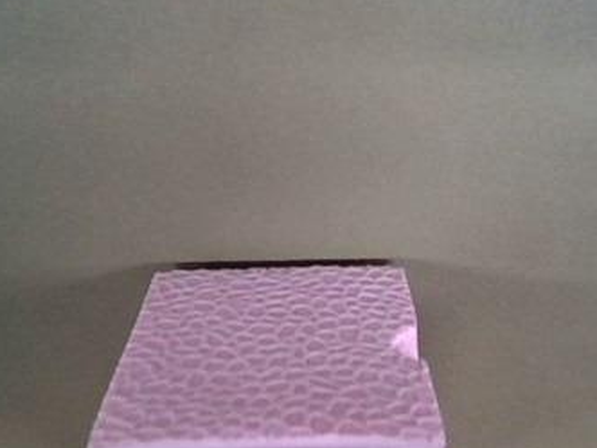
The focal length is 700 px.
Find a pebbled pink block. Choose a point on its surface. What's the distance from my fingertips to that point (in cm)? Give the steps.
Where the fingertips would meet: at (282, 439), depth ≈ 16.4 cm
Pebbled pink block: at (265, 445), depth ≈ 11.5 cm
Ahead = object depth - fingertip depth = 11.5 - 16.4 = -4.9 cm
Right of the fingertips ≈ 0.0 cm
Down from the fingertips ≈ -1.7 cm
Distance = √(ahead² + right² + down²) = √((-4.9)² + 0.0² + (-1.7)²) = 5.2 cm
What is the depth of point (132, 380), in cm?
12.9
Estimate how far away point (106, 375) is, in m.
0.183
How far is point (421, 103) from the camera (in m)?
0.156
